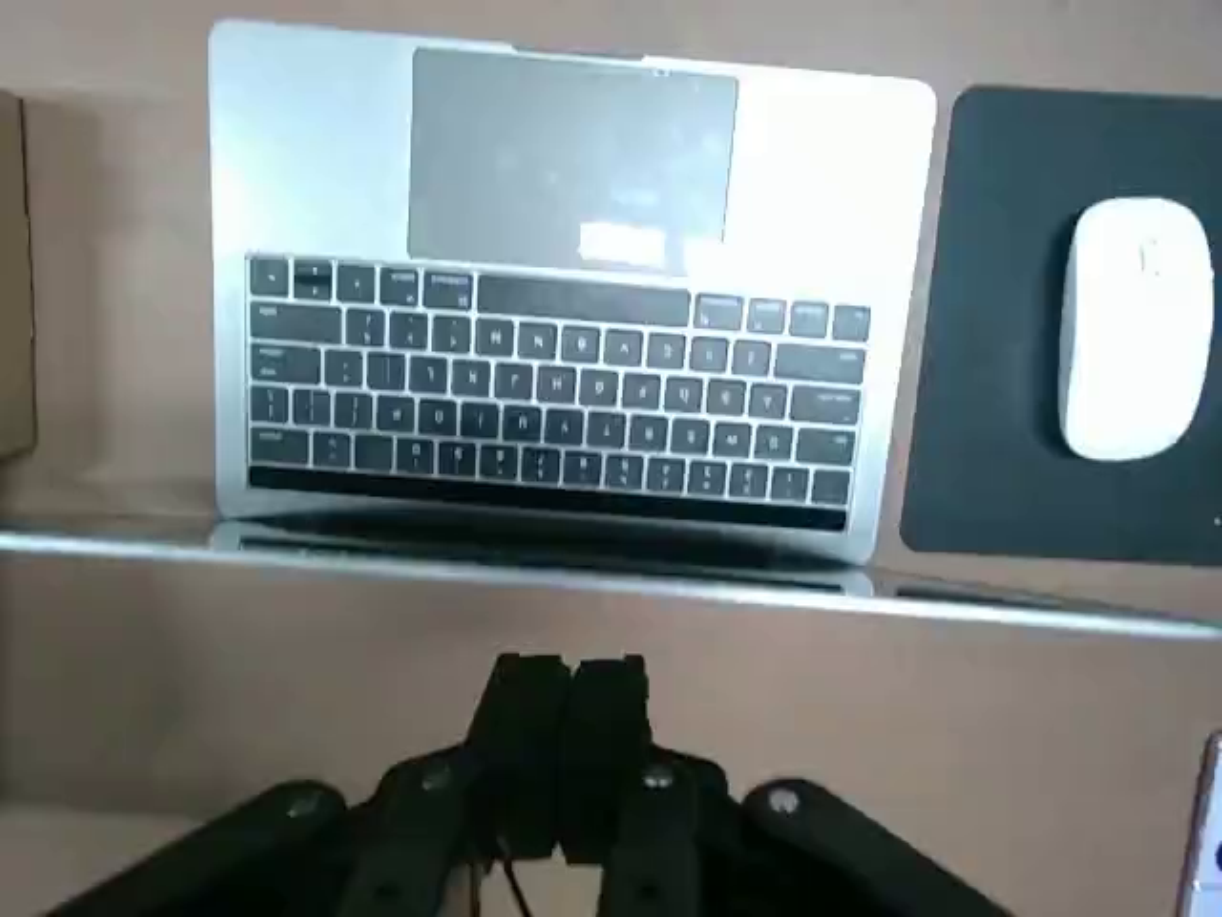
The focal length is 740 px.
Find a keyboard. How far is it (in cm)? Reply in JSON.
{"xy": [405, 381], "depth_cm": 33.2}
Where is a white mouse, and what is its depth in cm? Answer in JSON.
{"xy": [1138, 277], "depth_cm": 30.7}
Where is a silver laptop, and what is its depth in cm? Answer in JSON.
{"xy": [545, 285], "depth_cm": 32.4}
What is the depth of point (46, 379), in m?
0.334
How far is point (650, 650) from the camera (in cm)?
35.9
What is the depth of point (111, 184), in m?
0.320
